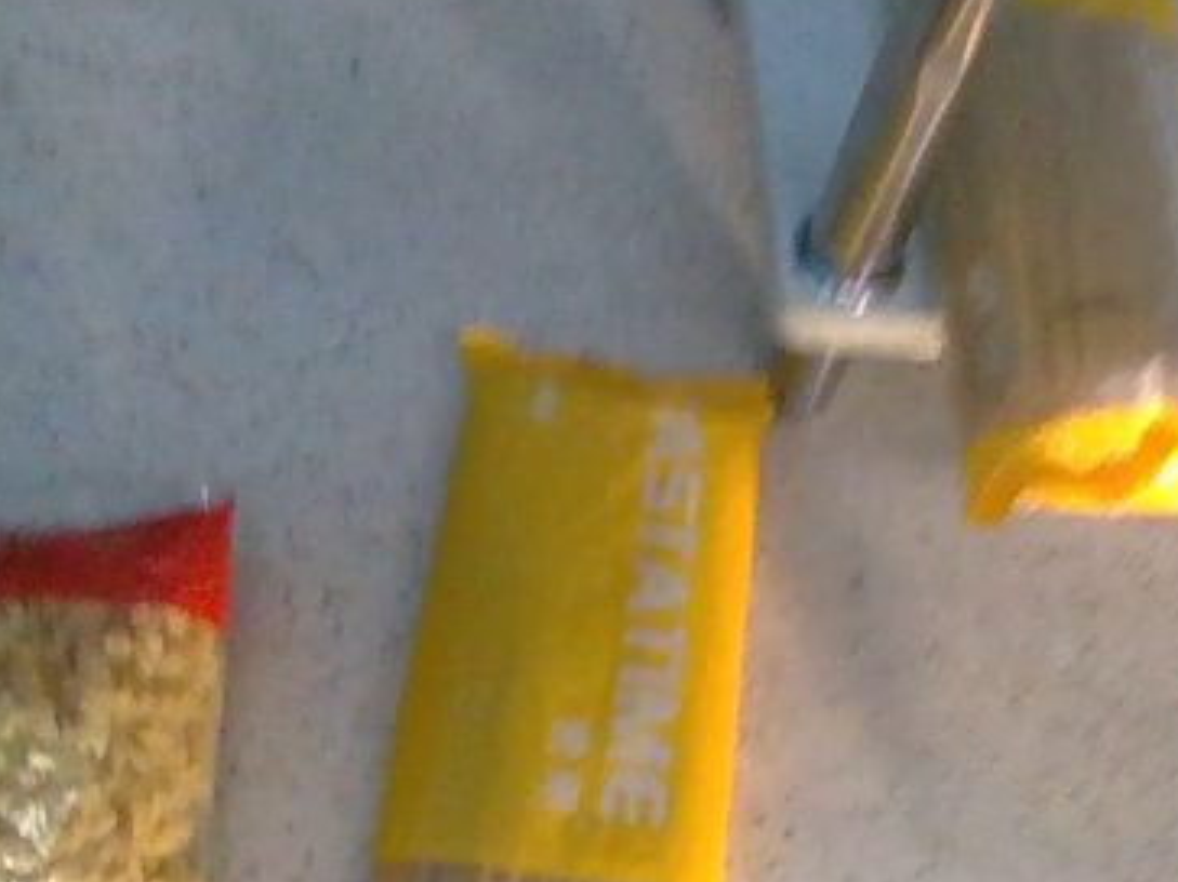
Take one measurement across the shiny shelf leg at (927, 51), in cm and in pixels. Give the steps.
True span ≈ 1.9 cm
Opposite edges: (883, 34), (967, 68)
Span in pixels = sqrt((967 - 883)^2 + (68 - 34)^2) = 91 px
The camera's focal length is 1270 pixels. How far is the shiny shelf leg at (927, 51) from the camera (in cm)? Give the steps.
Depth = focal length * true span / span in pixels = 1270 * 1.9 / 91 = 26.5 cm
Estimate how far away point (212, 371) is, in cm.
35.4
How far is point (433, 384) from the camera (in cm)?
36.5
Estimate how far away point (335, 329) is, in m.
0.366
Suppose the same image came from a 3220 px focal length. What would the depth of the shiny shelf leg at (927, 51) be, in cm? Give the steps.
Depth = focal length * true span / span in pixels = 3220 * 1.9 / 91 = 67.2 cm
